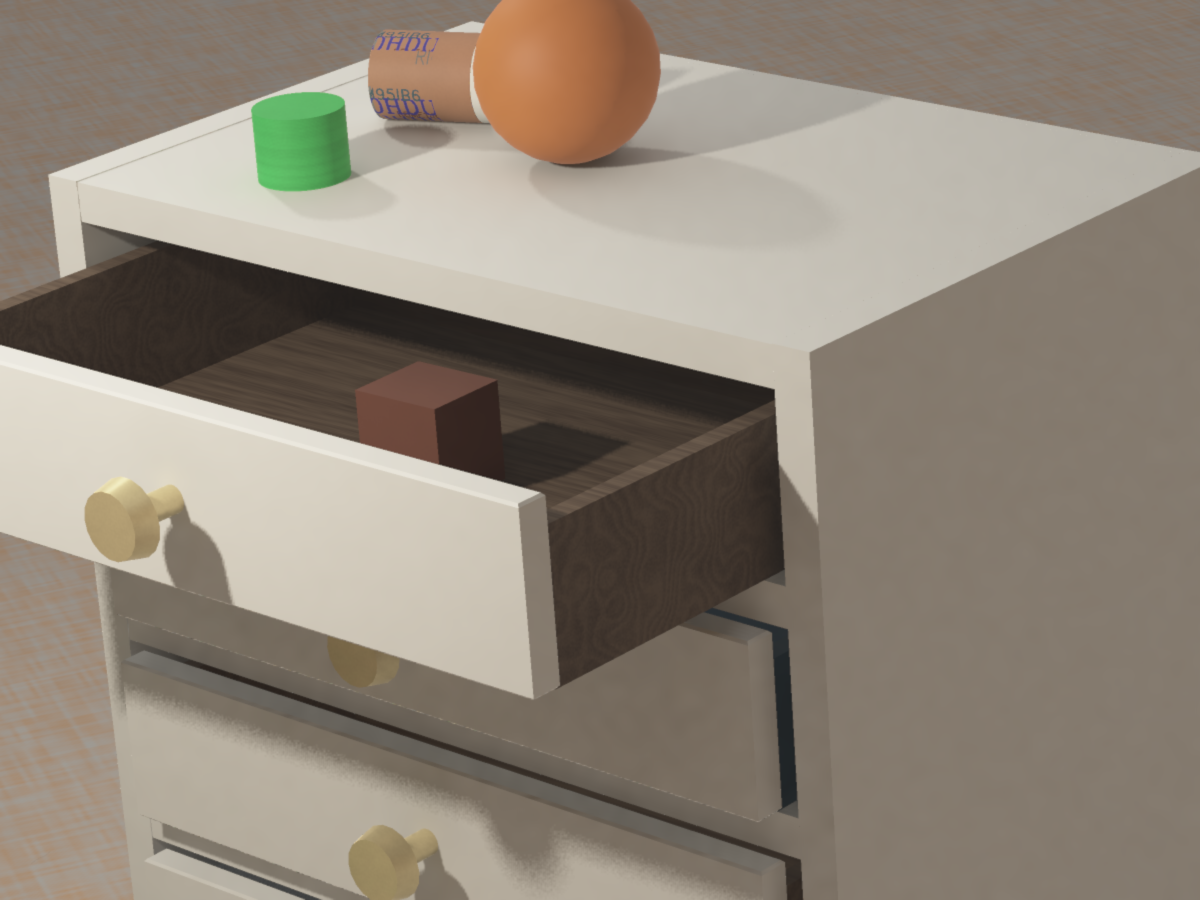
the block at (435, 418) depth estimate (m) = 1.47
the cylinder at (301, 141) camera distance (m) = 1.56
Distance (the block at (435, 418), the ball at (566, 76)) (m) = 0.14
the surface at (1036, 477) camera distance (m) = 1.48
